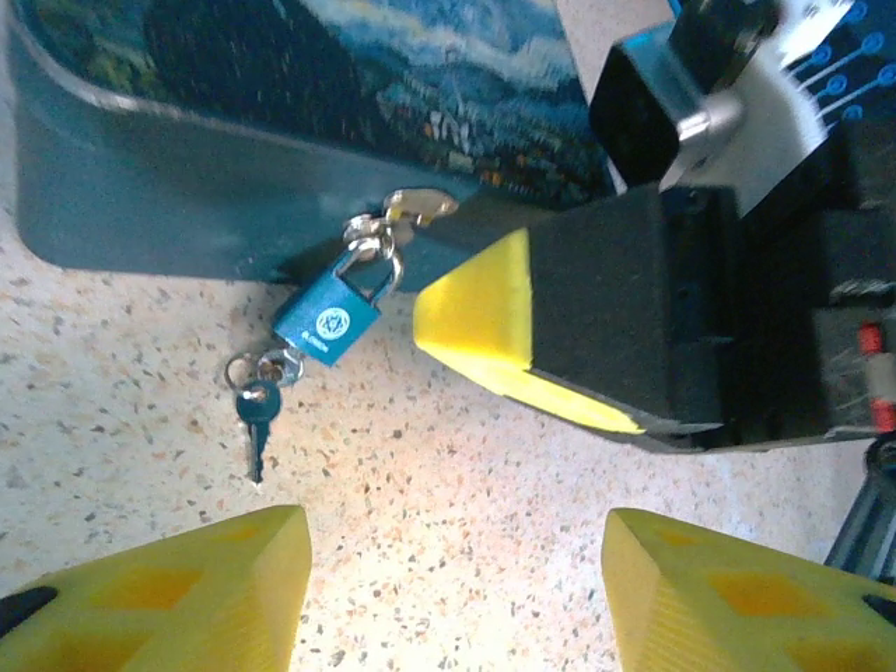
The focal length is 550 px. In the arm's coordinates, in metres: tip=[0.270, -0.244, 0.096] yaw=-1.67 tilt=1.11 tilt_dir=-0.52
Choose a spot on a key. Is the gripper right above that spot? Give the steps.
Key: at (255, 412)
Where the gripper would land: (266, 565)
Gap right in the image: about -0.012 m
Gap up in the image: about 0.041 m
Image right, in the arm's axes = (cos(yaw), sin(yaw)) = (cos(-1.67), sin(-1.67)) = (-0.099, -0.995)
Image up, in the arm's axes = (-sin(yaw), cos(yaw)) = (0.995, -0.099)
Move = gap right * image right + gap up * image up = -0.012 * (-0.099, -0.995) + 0.041 * (0.995, -0.099) = (0.042, 0.008) m
Goal = tip + move = (0.270, -0.244) + (0.042, 0.008) = (0.312, -0.236) m
Length of the move = sqrt(0.042^2 + 0.008^2) = 0.043 m
Lined up (within 0.02 m)? 0.043 >= 0.02, so no
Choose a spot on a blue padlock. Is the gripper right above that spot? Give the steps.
Blue padlock: at (325, 319)
Where the gripper would land: (266, 565)
Gap right in the image: about -0.004 m
Gap up in the image: about 0.065 m
Image right, in the arm's axes = (cos(yaw), sin(yaw)) = (cos(-1.67), sin(-1.67)) = (-0.099, -0.995)
Image up, in the arm's axes = (-sin(yaw), cos(yaw)) = (0.995, -0.099)
Move = gap right * image right + gap up * image up = -0.004 * (-0.099, -0.995) + 0.065 * (0.995, -0.099) = (0.065, -0.002) m
Goal = tip + move = (0.270, -0.244) + (0.065, -0.002) = (0.335, -0.246) m
Length of the move = sqrt(0.065^2 + (-0.002)^2) = 0.065 m
Lined up (within 0.02 m)? 0.065 >= 0.02, so no
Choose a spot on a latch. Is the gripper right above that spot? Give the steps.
Latch: at (417, 209)
Where the gripper would land: (266, 565)
Gap right in the image: about 0.003 m
Gap up in the image: about 0.087 m
Image right, in the arm's axes = (cos(yaw), sin(yaw)) = (cos(-1.67), sin(-1.67)) = (-0.099, -0.995)
Image up, in the arm's axes = (-sin(yaw), cos(yaw)) = (0.995, -0.099)
Move = gap right * image right + gap up * image up = 0.003 * (-0.099, -0.995) + 0.087 * (0.995, -0.099) = (0.086, -0.012) m
Goal = tip + move = (0.270, -0.244) + (0.086, -0.012) = (0.356, -0.256) m
Length of the move = sqrt(0.086^2 + (-0.012)^2) = 0.087 m
Lined up (within 0.02 m)? 0.087 >= 0.02, so no
